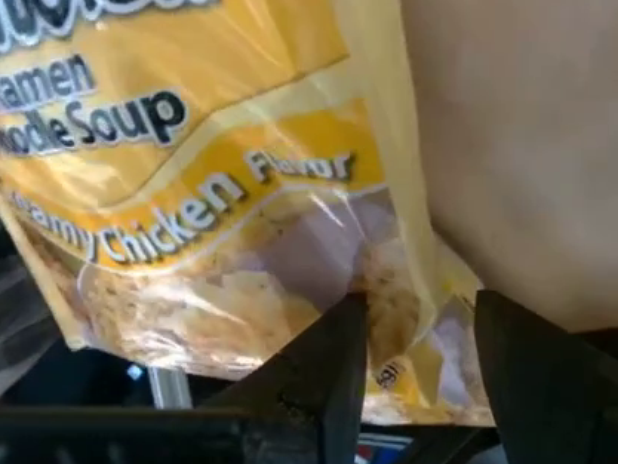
What margin of depth does the spot at (163, 162) have over the spot at (517, 454)? [cm]
2.4 cm
What margin of depth does the spot at (123, 344) have over the spot at (586, 91)?
A. 0.8 cm B. 3.4 cm C. 6.9 cm D. 1.7 cm
C
What margin of depth does the spot at (426, 14) have over the spot at (562, 439)?
A. 1.3 cm B. 2.4 cm
B
